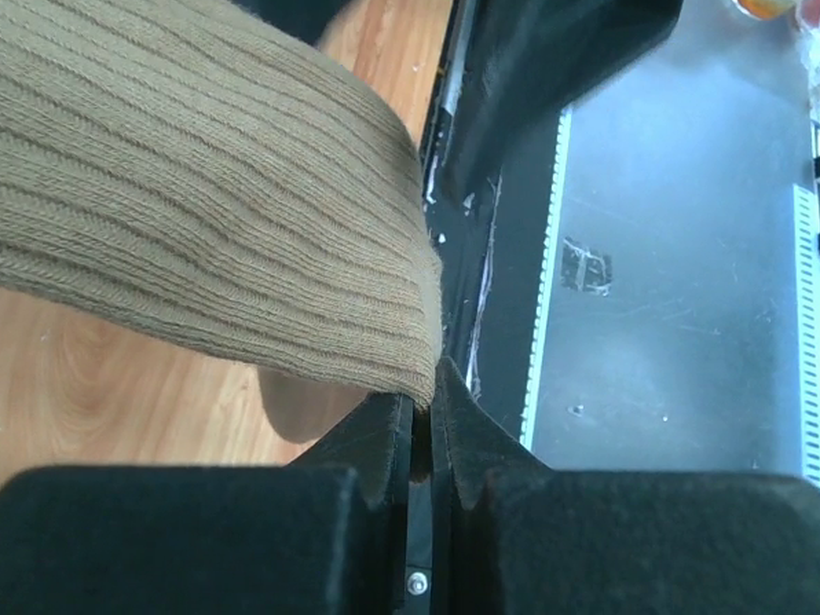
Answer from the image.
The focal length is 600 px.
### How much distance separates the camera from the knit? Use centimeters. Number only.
9.2

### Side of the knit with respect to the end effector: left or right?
left

